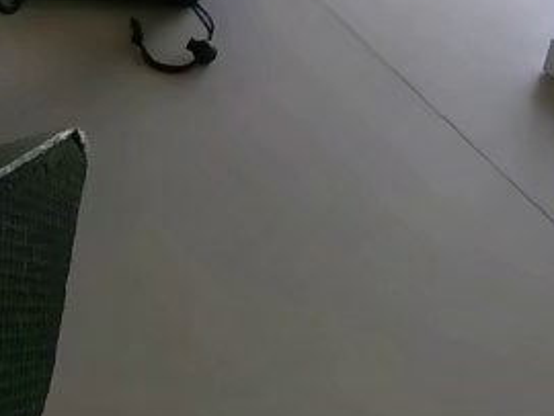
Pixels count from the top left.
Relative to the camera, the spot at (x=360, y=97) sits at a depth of 0.496 meters.
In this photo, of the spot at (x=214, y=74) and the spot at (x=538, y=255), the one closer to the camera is the spot at (x=538, y=255).
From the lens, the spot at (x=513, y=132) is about 0.479 meters away.
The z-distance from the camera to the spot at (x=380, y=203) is 0.431 meters.
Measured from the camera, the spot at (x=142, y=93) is 0.489 meters away.
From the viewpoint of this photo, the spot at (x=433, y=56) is 0.530 meters away.
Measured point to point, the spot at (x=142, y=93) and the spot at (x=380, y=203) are 0.162 meters apart.
